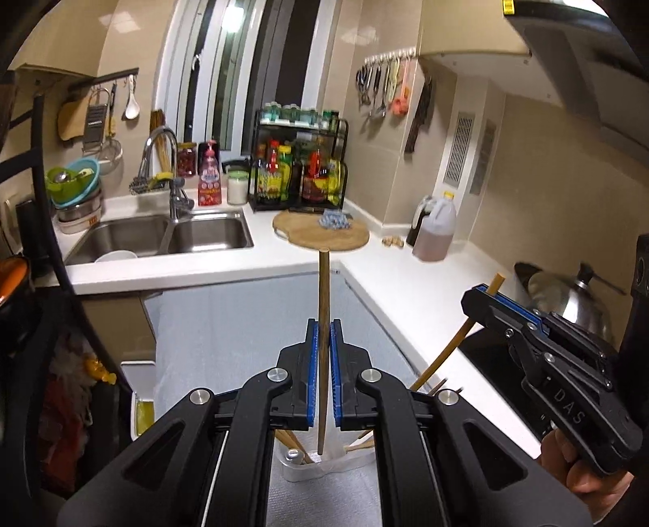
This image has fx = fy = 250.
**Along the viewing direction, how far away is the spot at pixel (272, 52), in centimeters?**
84.3 centimeters.

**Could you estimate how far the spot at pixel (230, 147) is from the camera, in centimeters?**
103.4 centimeters.

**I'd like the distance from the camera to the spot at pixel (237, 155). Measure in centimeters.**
106.6 centimeters.

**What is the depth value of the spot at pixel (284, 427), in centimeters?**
6.5 centimeters.

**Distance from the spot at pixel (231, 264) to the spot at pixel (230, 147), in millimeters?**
714 millimeters.

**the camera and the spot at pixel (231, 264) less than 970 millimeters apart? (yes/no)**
Yes.

